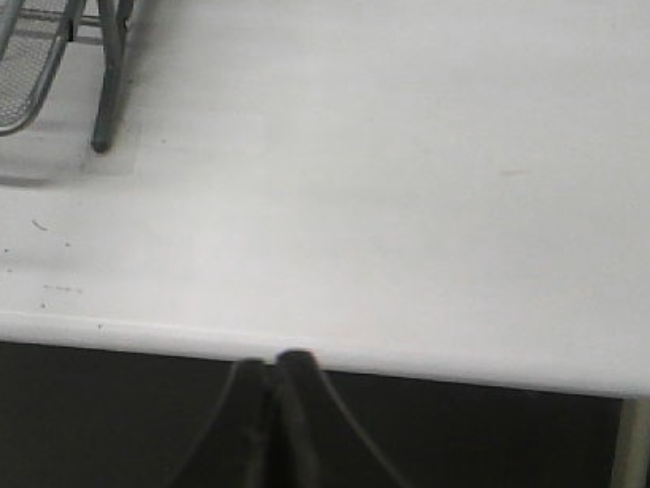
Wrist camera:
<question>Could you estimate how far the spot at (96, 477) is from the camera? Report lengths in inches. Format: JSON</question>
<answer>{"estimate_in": 40.2}</answer>
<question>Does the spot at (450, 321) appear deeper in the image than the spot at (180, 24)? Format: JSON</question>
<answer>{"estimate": false}</answer>
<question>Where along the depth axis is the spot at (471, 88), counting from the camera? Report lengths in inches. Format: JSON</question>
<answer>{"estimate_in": 19.8}</answer>
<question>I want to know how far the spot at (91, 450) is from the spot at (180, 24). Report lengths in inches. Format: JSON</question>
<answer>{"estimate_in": 27.8}</answer>
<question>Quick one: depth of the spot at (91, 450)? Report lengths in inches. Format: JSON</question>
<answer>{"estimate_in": 40.8}</answer>
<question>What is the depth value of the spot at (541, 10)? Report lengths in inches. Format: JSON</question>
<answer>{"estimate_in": 21.4}</answer>
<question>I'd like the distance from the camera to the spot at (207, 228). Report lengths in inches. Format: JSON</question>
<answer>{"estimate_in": 17.1}</answer>
